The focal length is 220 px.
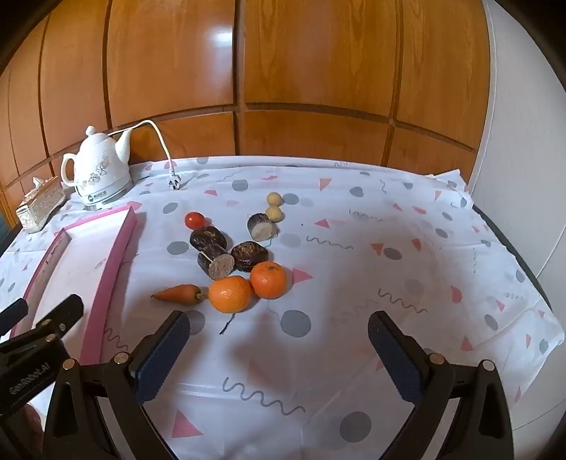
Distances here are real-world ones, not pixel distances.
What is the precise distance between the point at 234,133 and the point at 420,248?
468mm

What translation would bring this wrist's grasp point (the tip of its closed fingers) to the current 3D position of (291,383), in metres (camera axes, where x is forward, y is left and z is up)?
(0.025, -0.010, -0.076)

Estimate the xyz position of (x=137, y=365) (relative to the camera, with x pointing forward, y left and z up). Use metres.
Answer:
(0.058, 0.051, -0.043)

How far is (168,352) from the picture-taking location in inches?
3.10

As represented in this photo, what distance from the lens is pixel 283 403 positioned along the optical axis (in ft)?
0.457

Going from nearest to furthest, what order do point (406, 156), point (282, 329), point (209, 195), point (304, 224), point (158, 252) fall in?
point (282, 329)
point (158, 252)
point (304, 224)
point (209, 195)
point (406, 156)

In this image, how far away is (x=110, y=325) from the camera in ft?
0.573

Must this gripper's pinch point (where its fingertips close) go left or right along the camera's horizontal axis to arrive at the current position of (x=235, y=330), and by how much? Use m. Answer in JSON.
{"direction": "left", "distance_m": 0.042}

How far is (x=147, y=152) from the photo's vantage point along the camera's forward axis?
47.1cm

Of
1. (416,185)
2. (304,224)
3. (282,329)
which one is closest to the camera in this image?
(282,329)

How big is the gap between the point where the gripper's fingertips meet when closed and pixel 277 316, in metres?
0.085

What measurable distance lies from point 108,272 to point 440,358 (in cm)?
30.7

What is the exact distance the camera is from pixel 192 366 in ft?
0.523

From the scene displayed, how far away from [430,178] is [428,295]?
16.48 inches

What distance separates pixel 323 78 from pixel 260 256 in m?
0.433

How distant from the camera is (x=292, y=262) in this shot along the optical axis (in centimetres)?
27.1

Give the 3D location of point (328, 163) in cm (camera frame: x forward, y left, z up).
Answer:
(50.6, -12.6, 20.8)

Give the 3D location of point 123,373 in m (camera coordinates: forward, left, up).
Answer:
(0.052, 0.055, -0.045)

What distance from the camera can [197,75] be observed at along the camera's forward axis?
1.183 feet

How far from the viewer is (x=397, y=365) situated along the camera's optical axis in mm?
70

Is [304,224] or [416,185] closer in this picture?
[304,224]

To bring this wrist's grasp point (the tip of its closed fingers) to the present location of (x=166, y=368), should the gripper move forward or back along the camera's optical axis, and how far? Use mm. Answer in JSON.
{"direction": "back", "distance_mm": 56}

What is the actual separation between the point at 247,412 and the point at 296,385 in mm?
47

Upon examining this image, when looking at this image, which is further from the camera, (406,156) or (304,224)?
(406,156)

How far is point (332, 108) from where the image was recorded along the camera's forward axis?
0.429 metres

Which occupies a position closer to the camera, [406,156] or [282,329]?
[282,329]

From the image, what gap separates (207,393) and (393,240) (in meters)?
0.326
